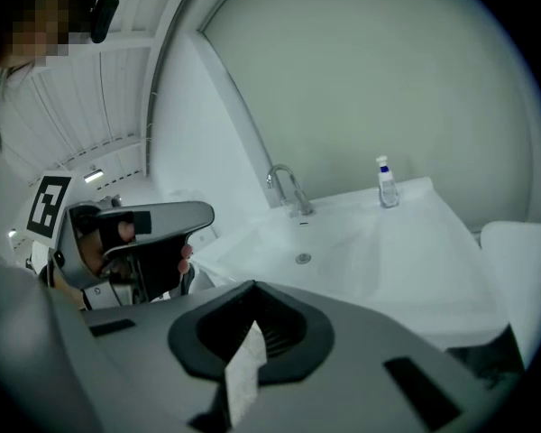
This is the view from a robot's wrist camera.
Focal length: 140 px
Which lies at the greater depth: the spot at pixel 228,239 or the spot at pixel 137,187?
The spot at pixel 137,187.
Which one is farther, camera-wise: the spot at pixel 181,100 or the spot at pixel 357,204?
The spot at pixel 181,100.
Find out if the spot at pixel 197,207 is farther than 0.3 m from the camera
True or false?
False.
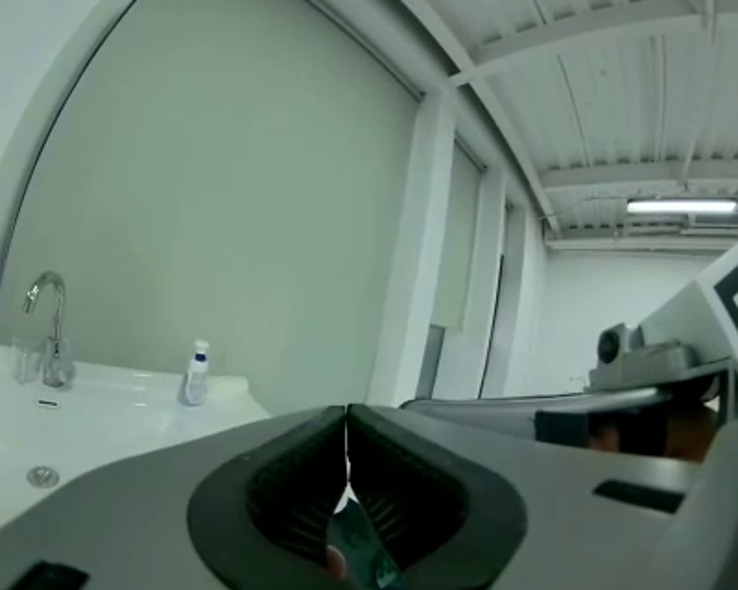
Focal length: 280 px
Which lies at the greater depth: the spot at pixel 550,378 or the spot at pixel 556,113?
The spot at pixel 550,378.
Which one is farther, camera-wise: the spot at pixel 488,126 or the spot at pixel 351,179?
The spot at pixel 488,126.
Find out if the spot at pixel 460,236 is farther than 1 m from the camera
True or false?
True.
